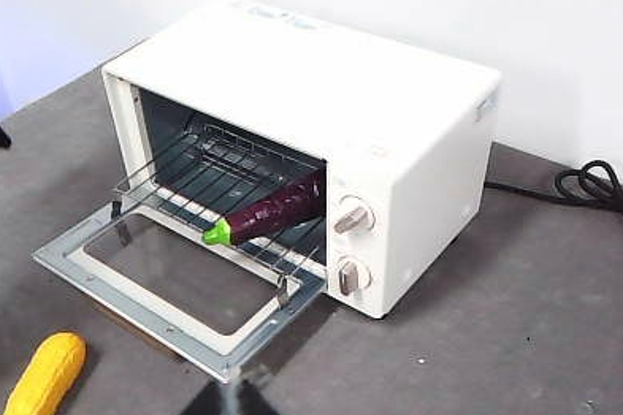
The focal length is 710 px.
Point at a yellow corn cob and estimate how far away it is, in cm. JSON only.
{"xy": [57, 360], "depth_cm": 69.3}
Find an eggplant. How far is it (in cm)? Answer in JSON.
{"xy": [294, 205], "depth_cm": 71.1}
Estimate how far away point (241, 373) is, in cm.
70.6
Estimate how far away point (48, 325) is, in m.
0.773
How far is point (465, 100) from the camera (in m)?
0.654
